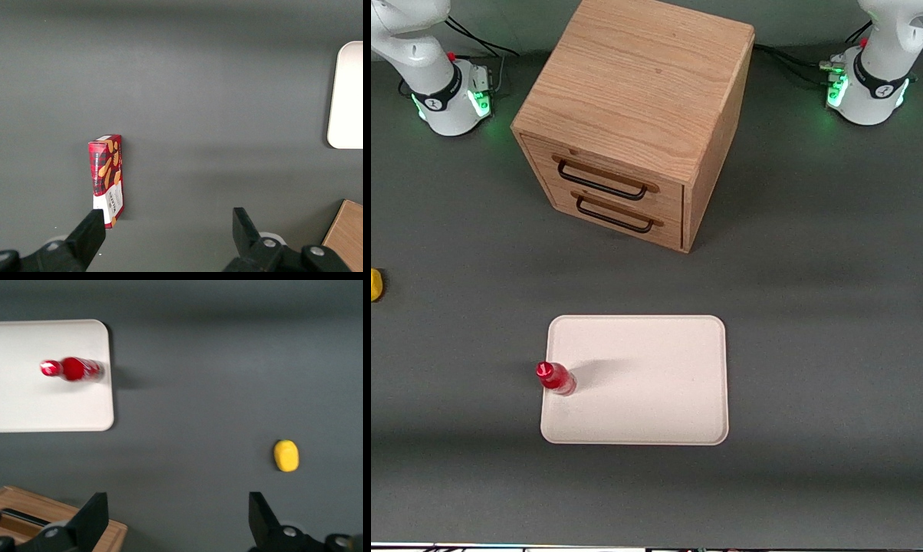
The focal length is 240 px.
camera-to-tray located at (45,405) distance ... 61 cm
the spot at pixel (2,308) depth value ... 58 cm
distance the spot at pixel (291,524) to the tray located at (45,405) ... 71 cm
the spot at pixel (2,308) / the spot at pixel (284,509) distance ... 86 cm
